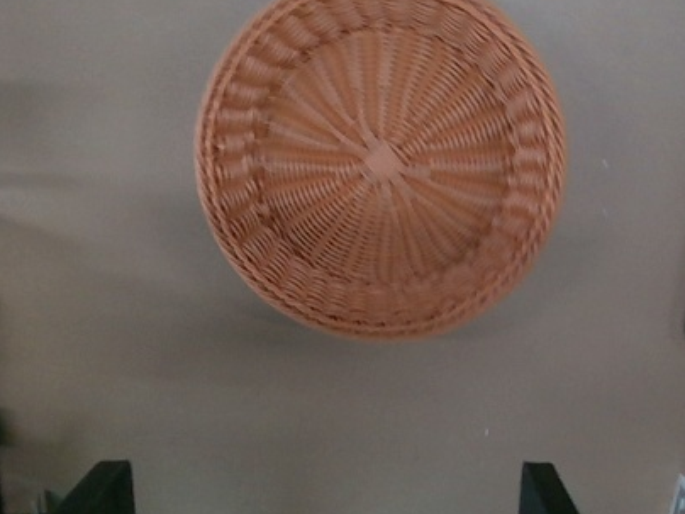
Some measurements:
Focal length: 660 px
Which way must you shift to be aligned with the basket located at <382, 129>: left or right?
right
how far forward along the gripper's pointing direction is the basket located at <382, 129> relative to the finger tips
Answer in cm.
around 41.8 centimetres
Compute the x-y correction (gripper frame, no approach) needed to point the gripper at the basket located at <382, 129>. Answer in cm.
1.6 centimetres to the right and 9.7 centimetres up
